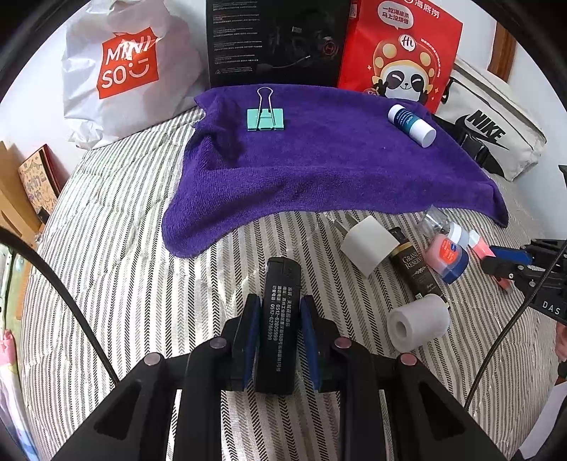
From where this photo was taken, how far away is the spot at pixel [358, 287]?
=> 0.135 metres
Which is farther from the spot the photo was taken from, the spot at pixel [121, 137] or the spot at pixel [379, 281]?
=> The spot at pixel [121, 137]
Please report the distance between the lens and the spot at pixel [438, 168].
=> 0.217 metres
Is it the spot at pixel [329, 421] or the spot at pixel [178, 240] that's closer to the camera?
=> The spot at pixel [329, 421]
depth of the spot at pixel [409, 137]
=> 0.252 metres
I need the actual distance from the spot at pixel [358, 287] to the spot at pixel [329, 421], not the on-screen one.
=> 0.087 metres
